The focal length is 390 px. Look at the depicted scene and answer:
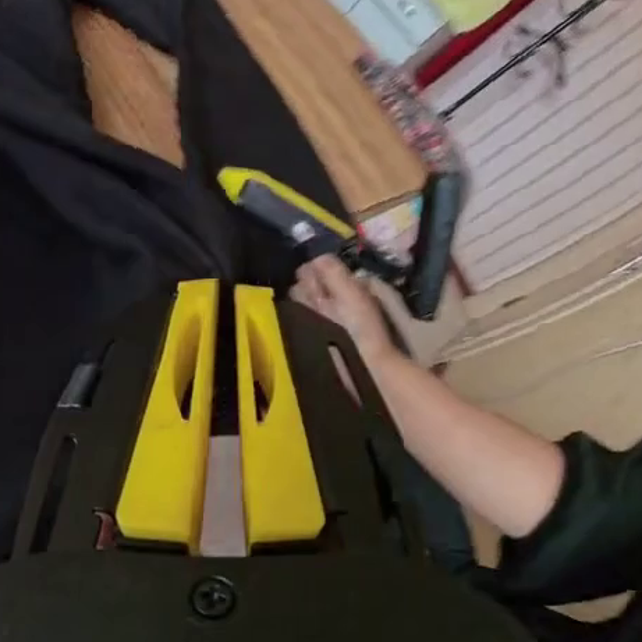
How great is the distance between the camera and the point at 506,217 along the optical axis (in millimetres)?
3087

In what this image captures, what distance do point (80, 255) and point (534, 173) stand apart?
3351mm

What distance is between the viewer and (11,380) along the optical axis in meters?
0.212

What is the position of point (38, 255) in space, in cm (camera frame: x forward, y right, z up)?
(25.1, -22.0, 5.0)

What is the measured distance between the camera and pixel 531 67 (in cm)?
238.6

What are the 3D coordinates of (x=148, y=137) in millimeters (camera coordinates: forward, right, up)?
(389, -192, 213)

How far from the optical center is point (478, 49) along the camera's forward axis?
2464mm

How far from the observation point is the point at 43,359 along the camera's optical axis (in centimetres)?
23.3

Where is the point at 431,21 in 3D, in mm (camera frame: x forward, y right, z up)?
(2151, 846, 1948)

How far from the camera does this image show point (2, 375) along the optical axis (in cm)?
20.8

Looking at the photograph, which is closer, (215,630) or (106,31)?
(215,630)

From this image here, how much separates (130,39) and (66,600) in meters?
0.621

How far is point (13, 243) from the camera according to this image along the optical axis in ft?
0.779

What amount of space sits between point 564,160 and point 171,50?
317.3 centimetres

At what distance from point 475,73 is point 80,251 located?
326.0 centimetres

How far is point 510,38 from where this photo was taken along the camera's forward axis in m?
2.306

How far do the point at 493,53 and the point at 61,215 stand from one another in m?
3.263

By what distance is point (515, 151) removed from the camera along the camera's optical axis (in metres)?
2.779
